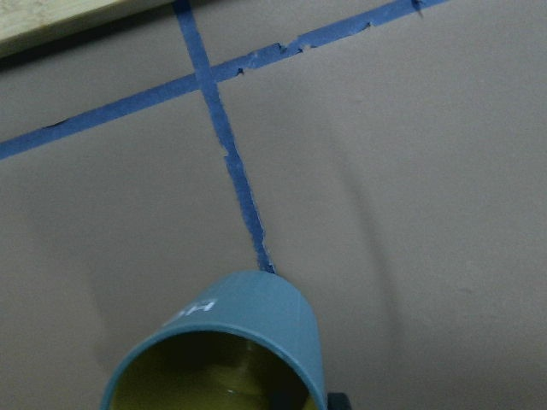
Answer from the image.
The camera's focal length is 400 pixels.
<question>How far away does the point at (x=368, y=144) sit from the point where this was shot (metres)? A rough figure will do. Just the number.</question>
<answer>0.23</answer>
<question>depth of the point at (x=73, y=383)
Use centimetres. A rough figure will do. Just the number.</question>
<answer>25</answer>
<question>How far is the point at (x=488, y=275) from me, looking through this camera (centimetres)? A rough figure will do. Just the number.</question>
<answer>23</answer>
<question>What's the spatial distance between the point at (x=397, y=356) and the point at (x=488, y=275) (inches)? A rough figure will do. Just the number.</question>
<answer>3</answer>
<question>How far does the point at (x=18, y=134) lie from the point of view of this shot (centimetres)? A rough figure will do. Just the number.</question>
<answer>24</answer>
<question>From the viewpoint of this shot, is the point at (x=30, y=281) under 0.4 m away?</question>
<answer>yep</answer>
